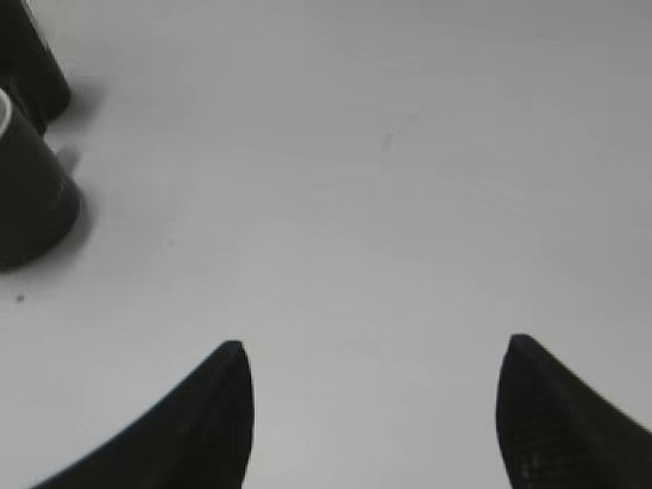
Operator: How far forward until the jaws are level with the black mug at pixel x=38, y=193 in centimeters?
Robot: ~26.6cm
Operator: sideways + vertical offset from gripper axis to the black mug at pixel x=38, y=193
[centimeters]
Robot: 21.1cm left, 4.1cm down
